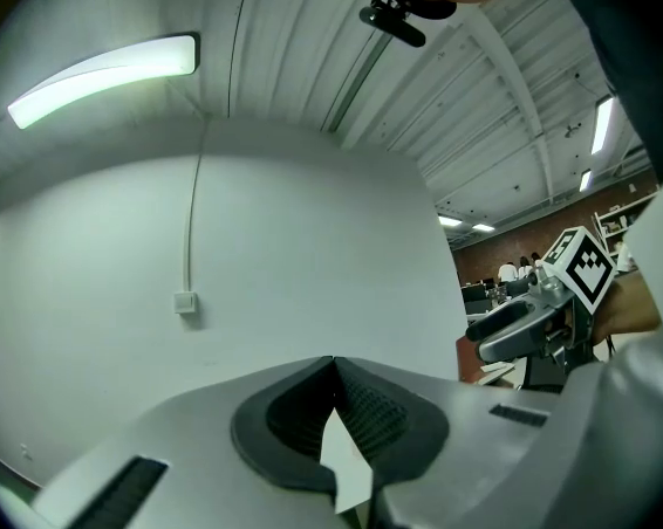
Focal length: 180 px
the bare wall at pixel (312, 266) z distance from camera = 89.9 centimeters
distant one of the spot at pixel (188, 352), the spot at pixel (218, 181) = the spot at pixel (218, 181)
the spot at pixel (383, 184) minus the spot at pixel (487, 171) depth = -56.7 centimeters
